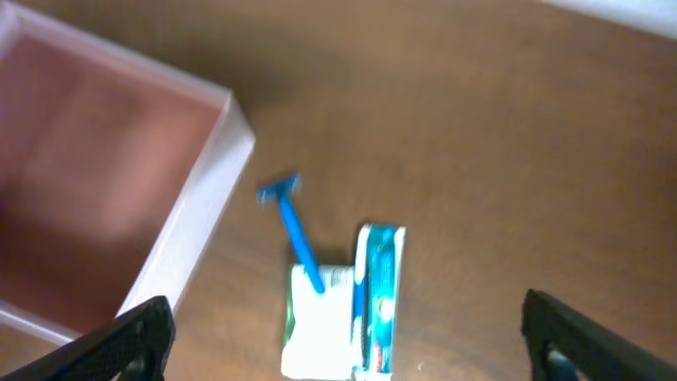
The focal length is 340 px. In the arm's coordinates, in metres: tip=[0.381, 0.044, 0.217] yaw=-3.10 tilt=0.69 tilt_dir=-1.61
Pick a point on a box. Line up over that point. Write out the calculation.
Box: pixel (128, 138)
Where the gripper would land: (321, 292)
Gap right in the picture ≈ -0.190 m
Gap up in the picture ≈ 0.143 m
Picture right, in the arm's axes = (cos(yaw), sin(yaw)) = (cos(-3.10), sin(-3.10)) = (-0.999, -0.042)
Picture up, in the arm's axes = (-sin(yaw), cos(yaw)) = (0.042, -0.999)
Move = gap right · picture right + gap up · picture up = -0.190 · (-0.999, -0.042) + 0.143 · (0.042, -0.999) = (0.196, -0.135) m
Goal = tip + move = (0.381, 0.044) + (0.196, -0.135) = (0.577, -0.091) m
Length of the move = √(0.196² + (-0.135)²) = 0.238 m
Already lined up (within 0.02 m)? 0.238 ≥ 0.02, so no
